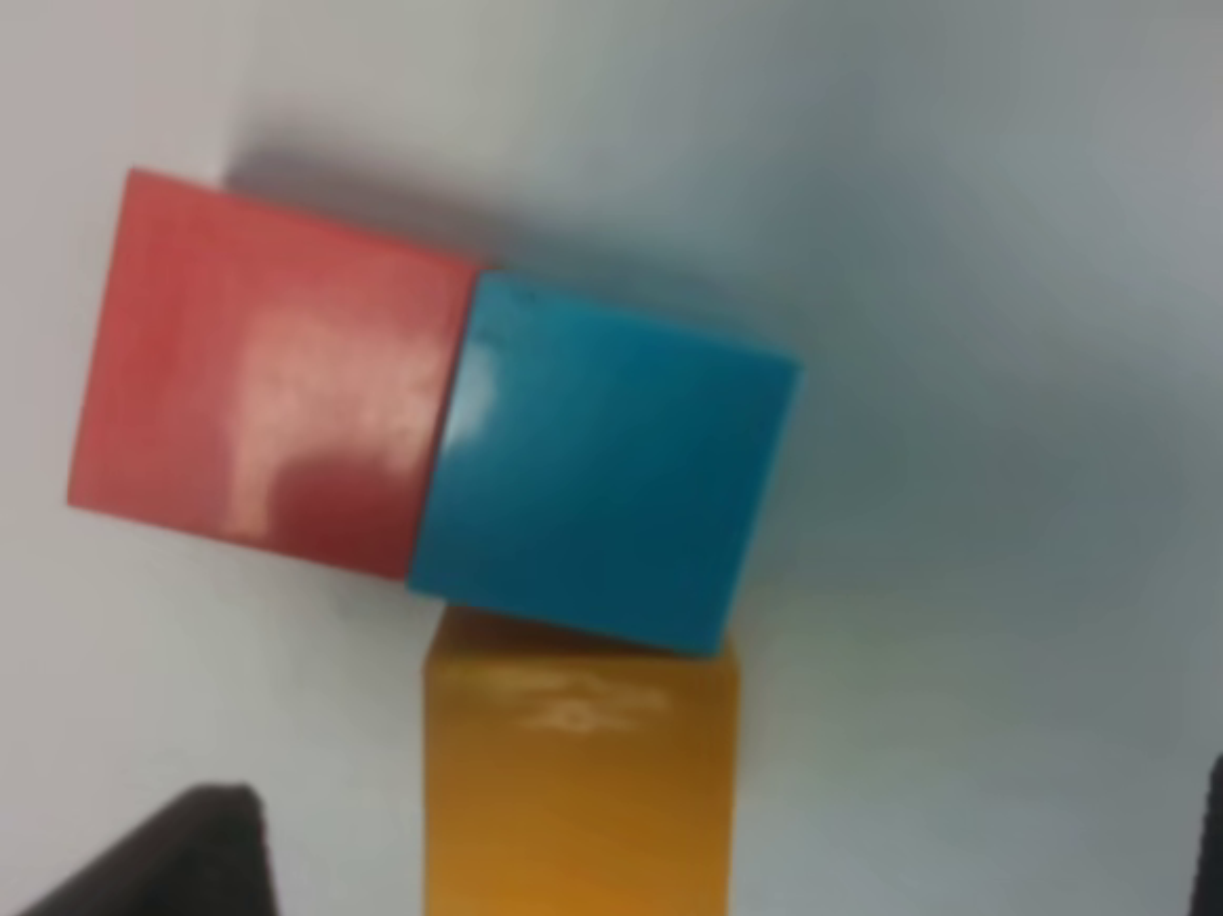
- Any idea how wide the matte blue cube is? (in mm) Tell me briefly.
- roughly 38 mm
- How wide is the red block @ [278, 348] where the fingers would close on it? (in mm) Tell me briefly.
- About 39 mm across.
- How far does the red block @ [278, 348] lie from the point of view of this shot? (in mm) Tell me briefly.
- 149 mm, roughly.
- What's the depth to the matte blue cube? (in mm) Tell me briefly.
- 152 mm, roughly.
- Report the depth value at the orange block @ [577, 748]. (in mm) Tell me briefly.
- The camera is 163 mm from the orange block @ [577, 748].
